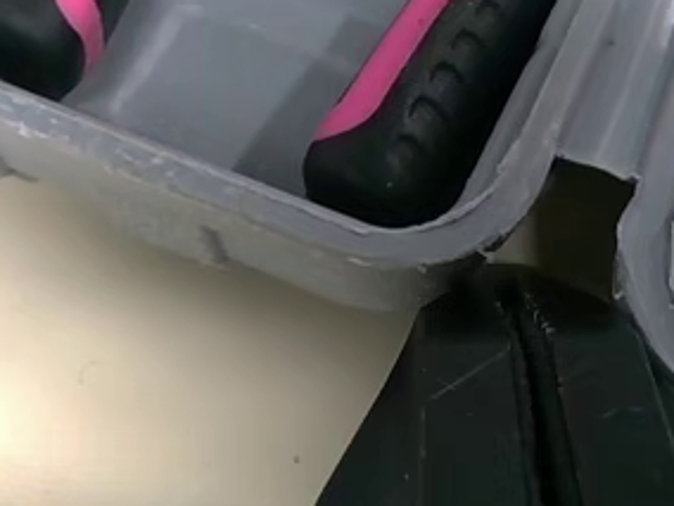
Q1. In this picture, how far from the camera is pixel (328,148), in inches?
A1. 3.5 inches.

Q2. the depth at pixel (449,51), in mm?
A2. 93 millimetres, roughly.

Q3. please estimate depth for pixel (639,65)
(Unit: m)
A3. Looks like 0.092 metres.

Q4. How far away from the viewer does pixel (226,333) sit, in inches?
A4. The depth is 3.9 inches.

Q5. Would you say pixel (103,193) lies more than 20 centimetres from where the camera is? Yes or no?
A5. no

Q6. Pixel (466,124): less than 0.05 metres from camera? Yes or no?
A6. no

